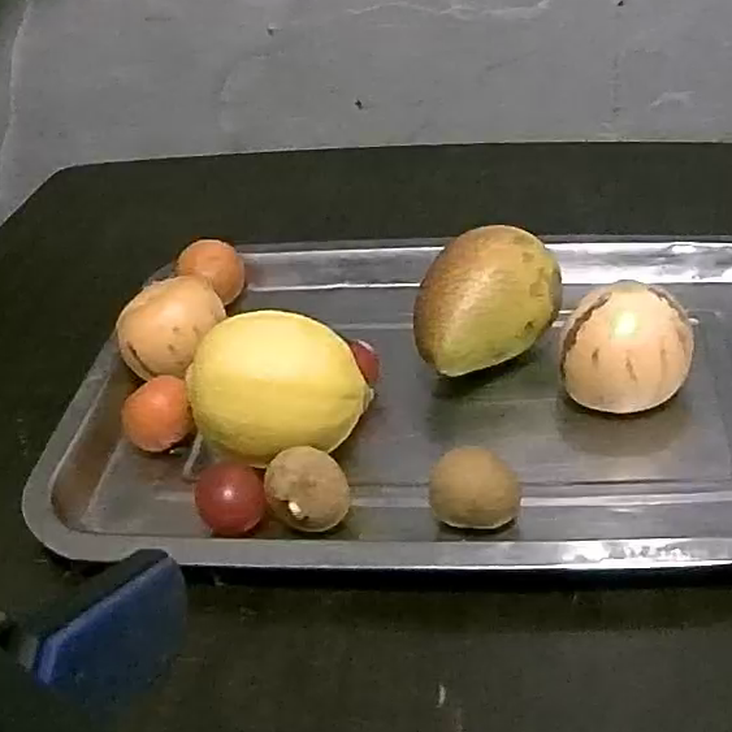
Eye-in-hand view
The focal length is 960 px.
<question>Horizontal direction for moving the brown-green pear to the yellow lemon? (left/right)
A: left
B: right</question>
<answer>A: left</answer>
<question>I'm trying to figure out the layout here. Is the red cherry tomato at (230, 499) on the left or the right of the brown-green pear in the photo?
A: left
B: right</question>
<answer>A: left</answer>
<question>Considering only width, is the brown-green pear too wide to pass between fingers opened to 9.6 cm?
A: Yes
B: No</question>
<answer>B: No</answer>
<question>Which vertical direction in the frame gets the red cherry tomato at (230, 499) over to the brown-green pear?
A: up
B: down</question>
<answer>A: up</answer>
<question>What vertical direction in the picture is the yellow lemon from the red cherry tomato at (230, 499), up or down?
A: down
B: up</question>
<answer>B: up</answer>
